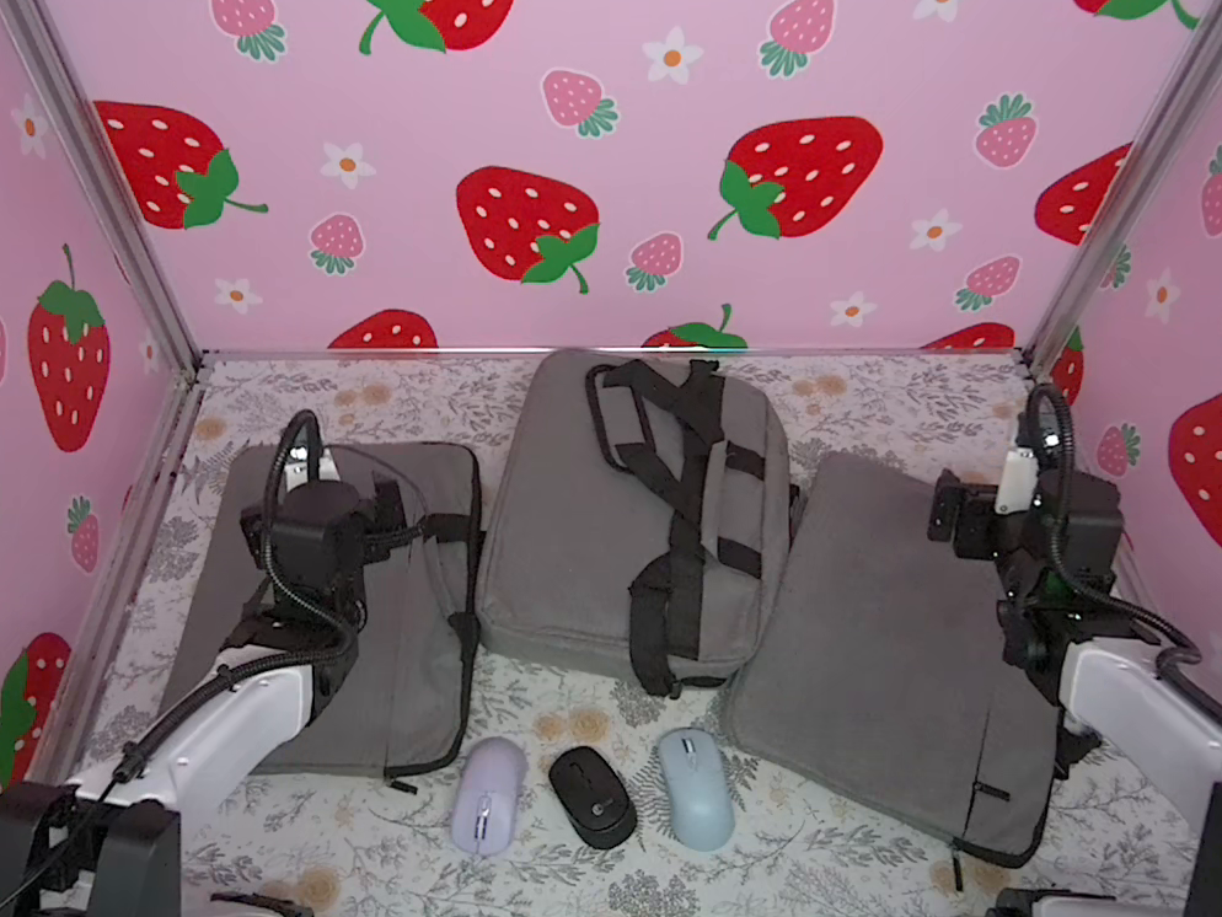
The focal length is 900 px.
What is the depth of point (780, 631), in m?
0.93
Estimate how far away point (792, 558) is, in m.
0.99
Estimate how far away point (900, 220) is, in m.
1.12
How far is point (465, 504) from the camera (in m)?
1.05
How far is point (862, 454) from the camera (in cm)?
113.2
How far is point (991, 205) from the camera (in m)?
1.10
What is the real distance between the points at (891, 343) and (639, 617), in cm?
62.1
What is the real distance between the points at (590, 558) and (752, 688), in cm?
21.2
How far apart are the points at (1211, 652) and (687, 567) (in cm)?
55.9
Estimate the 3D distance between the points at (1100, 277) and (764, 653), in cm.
68.3
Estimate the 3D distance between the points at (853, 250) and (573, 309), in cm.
37.0
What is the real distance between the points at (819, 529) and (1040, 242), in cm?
48.2
